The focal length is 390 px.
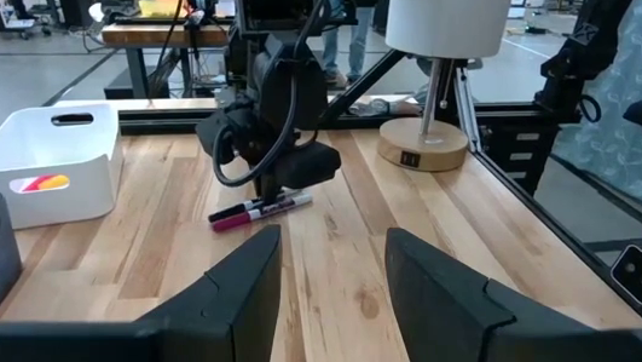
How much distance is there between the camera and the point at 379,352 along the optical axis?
33.0cm

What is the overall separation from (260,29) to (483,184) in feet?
1.277

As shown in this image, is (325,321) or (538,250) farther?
(538,250)

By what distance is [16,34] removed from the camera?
15.820ft

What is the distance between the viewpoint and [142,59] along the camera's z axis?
1.638 meters

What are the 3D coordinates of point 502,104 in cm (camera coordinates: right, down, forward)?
(37.0, -15.6, 81.3)

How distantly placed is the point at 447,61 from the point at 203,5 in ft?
4.219

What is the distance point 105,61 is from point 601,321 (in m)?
4.511

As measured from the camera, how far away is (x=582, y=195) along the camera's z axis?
2292mm

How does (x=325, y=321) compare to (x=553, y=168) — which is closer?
(x=325, y=321)

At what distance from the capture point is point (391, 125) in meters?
0.673

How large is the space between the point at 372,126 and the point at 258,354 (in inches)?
26.84

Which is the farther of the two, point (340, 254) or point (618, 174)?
point (618, 174)

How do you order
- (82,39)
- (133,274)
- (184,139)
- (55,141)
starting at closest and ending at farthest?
(133,274), (55,141), (184,139), (82,39)

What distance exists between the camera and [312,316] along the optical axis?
1.176 ft

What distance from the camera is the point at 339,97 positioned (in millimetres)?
706

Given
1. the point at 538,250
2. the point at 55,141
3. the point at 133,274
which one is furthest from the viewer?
the point at 55,141

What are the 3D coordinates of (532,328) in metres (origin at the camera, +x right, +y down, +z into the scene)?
(0.031, 0.022, 0.059)

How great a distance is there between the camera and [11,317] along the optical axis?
0.336m

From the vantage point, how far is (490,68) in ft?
12.194

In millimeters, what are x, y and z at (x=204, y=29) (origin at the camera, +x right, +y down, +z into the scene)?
(-471, -613, 1559)

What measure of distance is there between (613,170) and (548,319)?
278.2cm

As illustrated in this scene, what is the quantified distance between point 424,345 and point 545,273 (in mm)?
409
